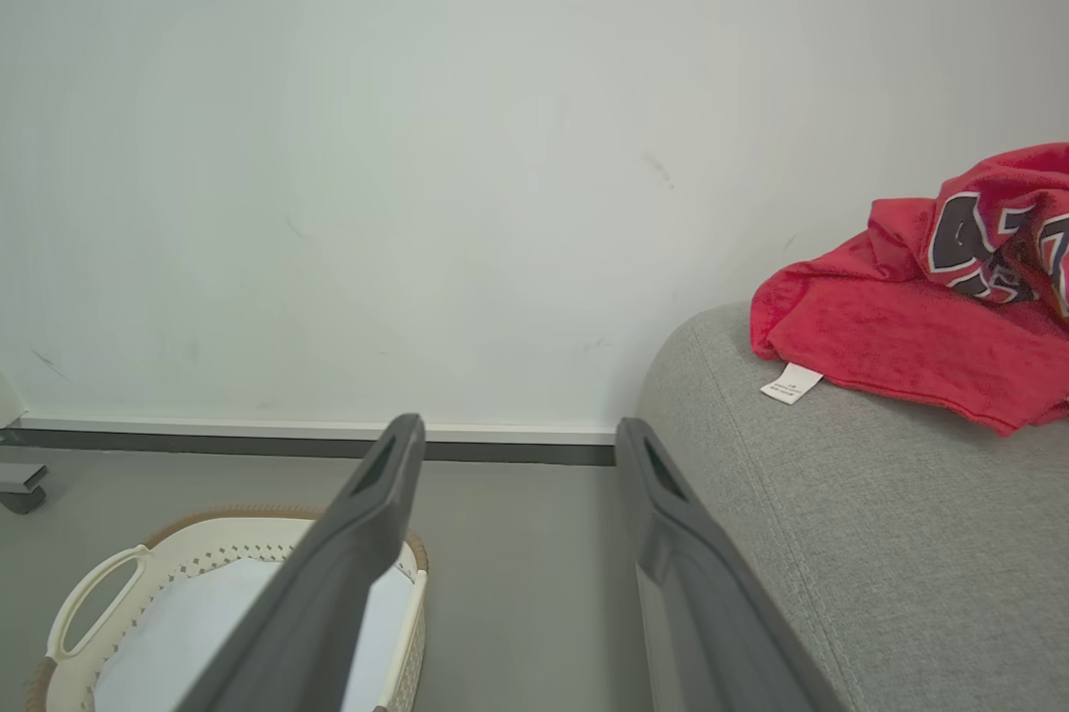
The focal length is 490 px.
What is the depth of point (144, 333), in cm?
69.2
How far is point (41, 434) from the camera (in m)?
0.806
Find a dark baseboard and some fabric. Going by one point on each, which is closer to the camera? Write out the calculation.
Dark baseboard: pixel (12, 437), depth ≈ 81.0 cm
Fabric: pixel (970, 311), depth ≈ 26.4 cm
Comparison: 26.4 < 81.0
Answer: fabric
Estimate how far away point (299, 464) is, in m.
0.788
